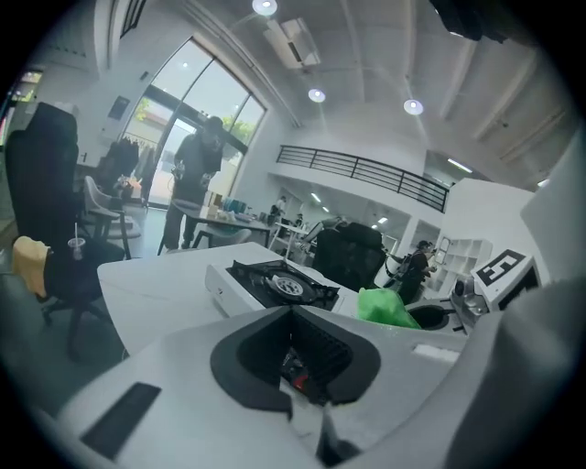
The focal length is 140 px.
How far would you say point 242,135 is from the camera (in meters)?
3.75

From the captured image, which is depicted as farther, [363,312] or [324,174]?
[324,174]

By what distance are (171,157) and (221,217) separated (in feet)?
10.40

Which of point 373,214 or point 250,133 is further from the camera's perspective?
point 373,214

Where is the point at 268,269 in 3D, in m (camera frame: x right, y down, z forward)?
(-0.058, 0.085, 0.341)

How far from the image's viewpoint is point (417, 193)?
123.28 inches

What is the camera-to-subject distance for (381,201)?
3560mm

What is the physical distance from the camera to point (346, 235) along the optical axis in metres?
1.20

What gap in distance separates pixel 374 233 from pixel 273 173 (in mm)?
4831

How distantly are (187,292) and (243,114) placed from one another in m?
5.23

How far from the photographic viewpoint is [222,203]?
3.48m

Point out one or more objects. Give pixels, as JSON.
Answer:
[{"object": "black chair", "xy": [44, 215]}]

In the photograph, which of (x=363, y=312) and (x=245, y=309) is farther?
(x=245, y=309)

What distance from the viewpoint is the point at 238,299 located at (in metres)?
0.22

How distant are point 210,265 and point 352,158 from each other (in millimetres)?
4945

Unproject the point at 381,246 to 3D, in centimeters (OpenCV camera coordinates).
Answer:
(76.7, 9.1, 106.7)

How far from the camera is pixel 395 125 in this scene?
10.609ft

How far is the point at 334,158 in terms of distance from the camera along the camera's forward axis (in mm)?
4155
